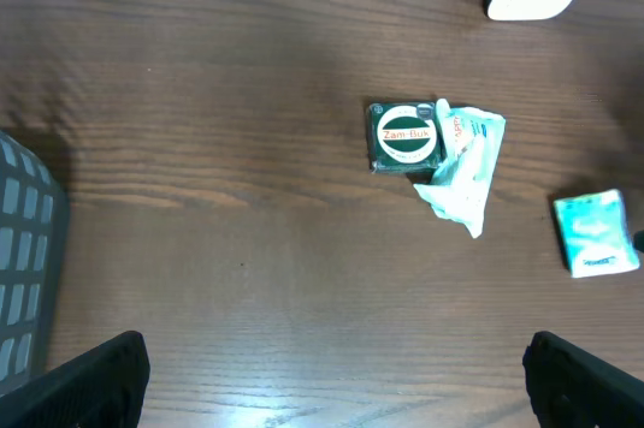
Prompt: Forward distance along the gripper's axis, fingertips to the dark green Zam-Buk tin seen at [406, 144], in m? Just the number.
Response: 0.283

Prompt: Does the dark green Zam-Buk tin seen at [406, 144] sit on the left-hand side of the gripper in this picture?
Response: no

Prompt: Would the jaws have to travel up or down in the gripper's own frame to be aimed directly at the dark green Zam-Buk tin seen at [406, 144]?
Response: down

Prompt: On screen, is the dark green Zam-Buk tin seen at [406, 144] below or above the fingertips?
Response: above

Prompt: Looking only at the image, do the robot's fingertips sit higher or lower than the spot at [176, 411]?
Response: higher

